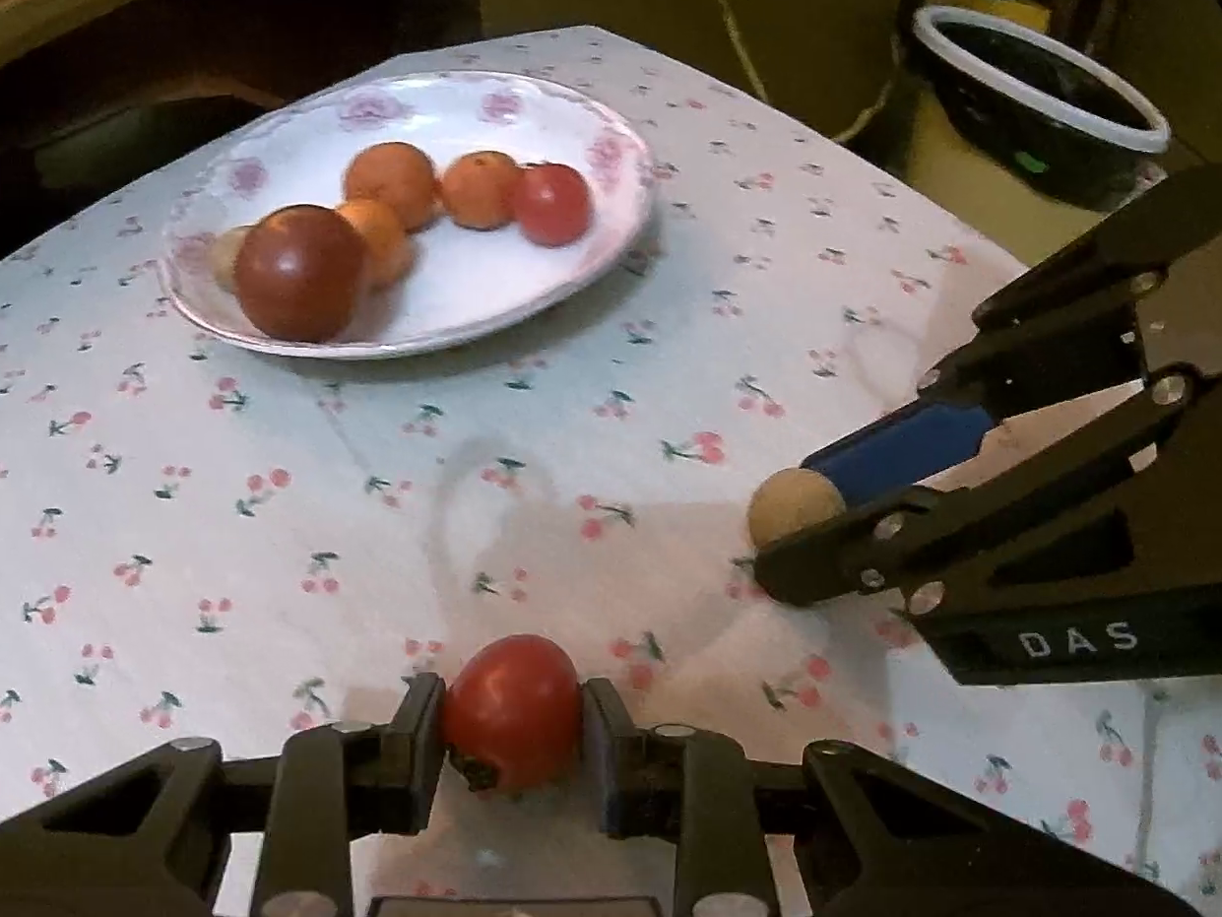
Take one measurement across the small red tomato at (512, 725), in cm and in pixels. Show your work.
Physical size ≈ 3.1 cm
Endpoints: (512, 635), (512, 793)
Apparent size = 793 − 635 = 158 px
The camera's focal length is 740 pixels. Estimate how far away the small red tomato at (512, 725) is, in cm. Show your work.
Depth = focal length × physical size / apparent size = 740 × 3.1 / 158 = 14.5 cm
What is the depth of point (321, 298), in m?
0.195
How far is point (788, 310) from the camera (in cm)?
23.2
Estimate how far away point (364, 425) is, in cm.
21.6
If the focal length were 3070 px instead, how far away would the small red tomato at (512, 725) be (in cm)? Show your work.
Depth = focal length × physical size / apparent size = 3070 × 3.1 / 158 = 60.2 cm
